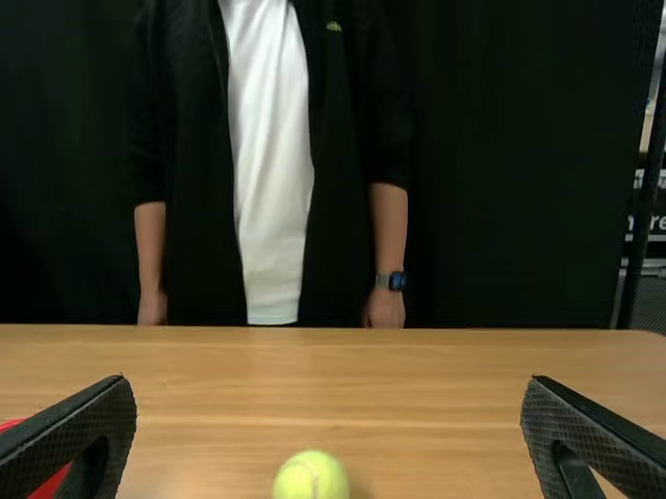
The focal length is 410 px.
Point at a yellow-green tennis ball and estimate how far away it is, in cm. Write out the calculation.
Position in the image: (313, 475)
Edge pixels: (277, 475), (346, 475)
Span in the image = 346 - 277 = 69 px
Actual span ≈ 5.8 cm
Distance = focal length · actual span / span in the image = 410 · 5.8 / 69 = 34.5 cm
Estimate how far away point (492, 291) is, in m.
0.885
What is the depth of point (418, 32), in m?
0.758
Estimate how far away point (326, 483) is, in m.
0.324
